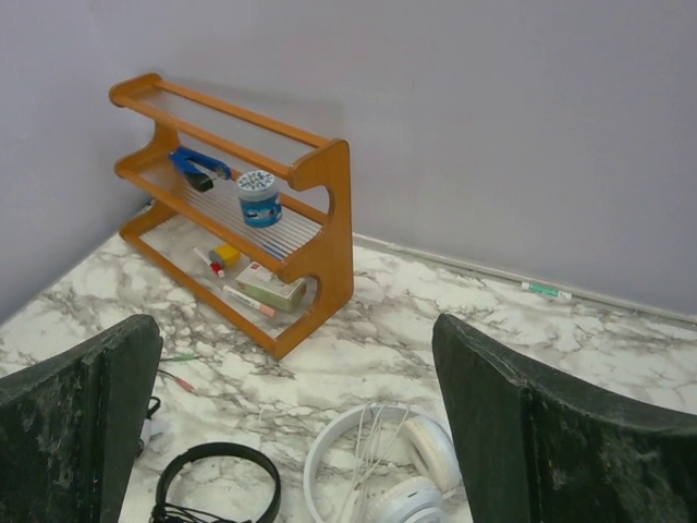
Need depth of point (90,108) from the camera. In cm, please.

93.2

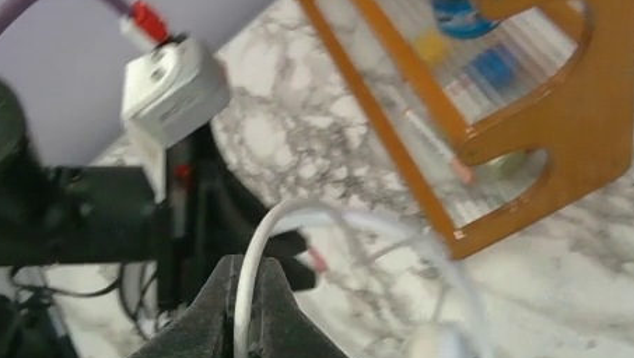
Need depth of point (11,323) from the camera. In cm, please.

66.4

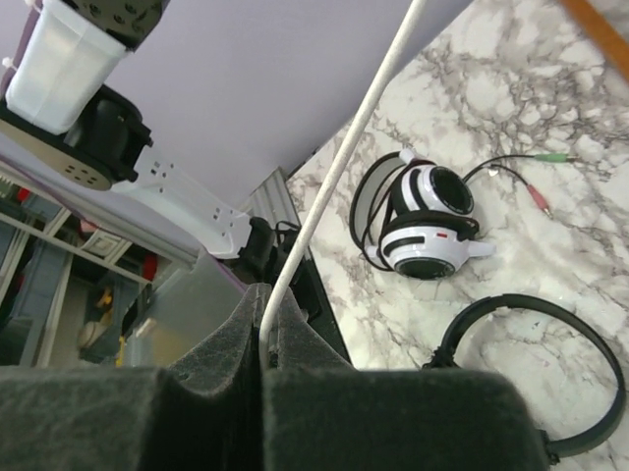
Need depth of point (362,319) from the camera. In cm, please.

57.9

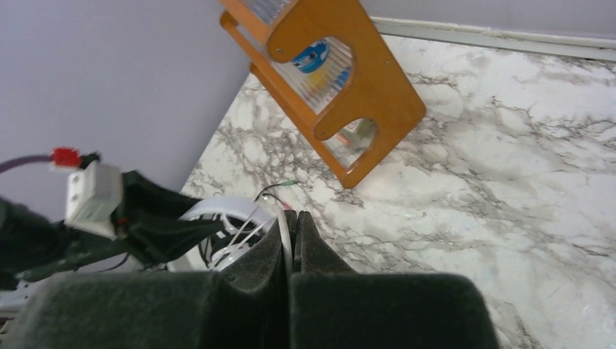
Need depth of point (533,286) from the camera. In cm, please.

37.2

